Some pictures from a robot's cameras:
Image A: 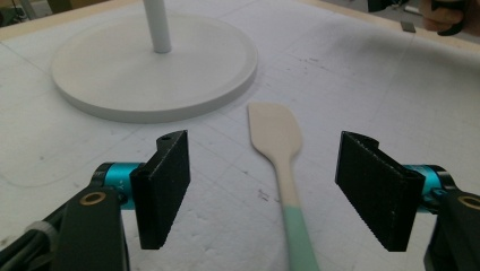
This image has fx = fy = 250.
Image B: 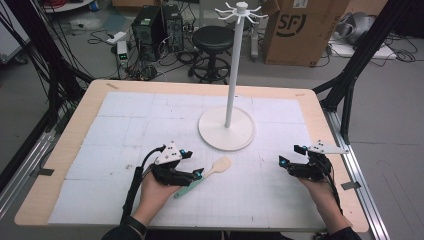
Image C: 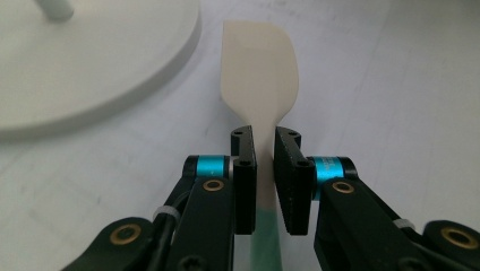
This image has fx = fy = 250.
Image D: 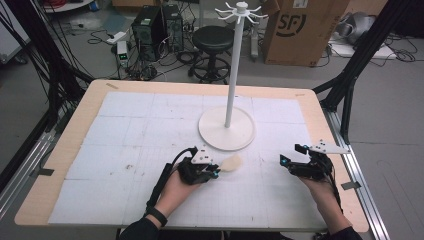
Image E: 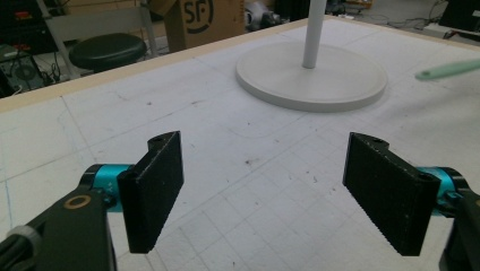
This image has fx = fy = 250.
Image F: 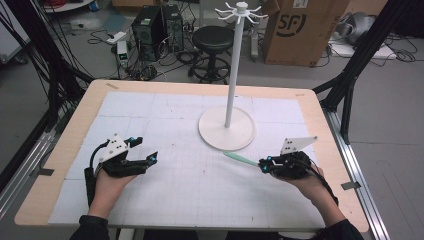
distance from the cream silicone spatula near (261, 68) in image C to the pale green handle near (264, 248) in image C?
7.9 centimeters

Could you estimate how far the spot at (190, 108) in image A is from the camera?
20.7 centimeters

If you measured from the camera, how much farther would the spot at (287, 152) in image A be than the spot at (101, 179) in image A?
11.6 centimeters

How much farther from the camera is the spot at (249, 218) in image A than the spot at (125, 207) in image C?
3.1 centimeters

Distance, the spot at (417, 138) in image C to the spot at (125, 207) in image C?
16.7 centimeters

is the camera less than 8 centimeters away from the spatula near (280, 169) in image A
No

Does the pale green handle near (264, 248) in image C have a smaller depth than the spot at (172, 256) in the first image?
Yes

